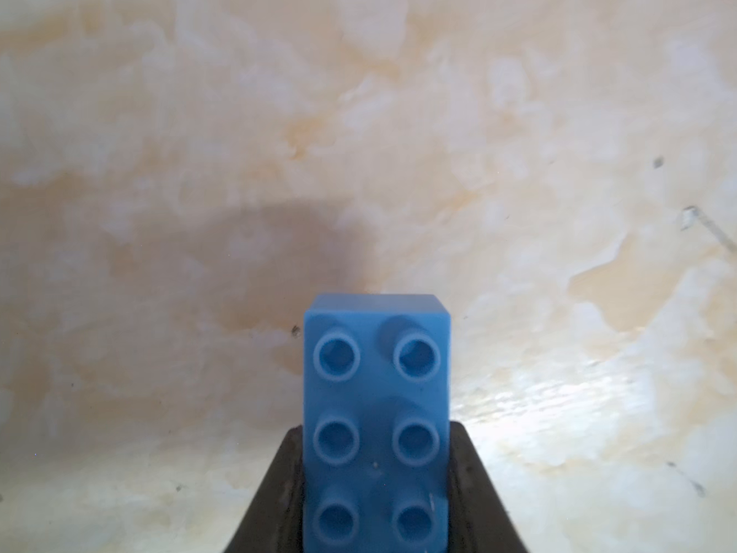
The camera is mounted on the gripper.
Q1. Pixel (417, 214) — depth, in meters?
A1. ~0.128 meters

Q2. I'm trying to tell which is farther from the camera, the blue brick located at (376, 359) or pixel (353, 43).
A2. pixel (353, 43)

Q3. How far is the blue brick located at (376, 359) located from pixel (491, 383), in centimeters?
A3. ~7.3 centimeters

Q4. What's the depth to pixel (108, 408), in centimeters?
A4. ~13.3 centimeters

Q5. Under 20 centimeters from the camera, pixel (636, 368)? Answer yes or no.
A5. yes

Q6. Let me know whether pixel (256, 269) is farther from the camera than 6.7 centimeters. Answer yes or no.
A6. yes

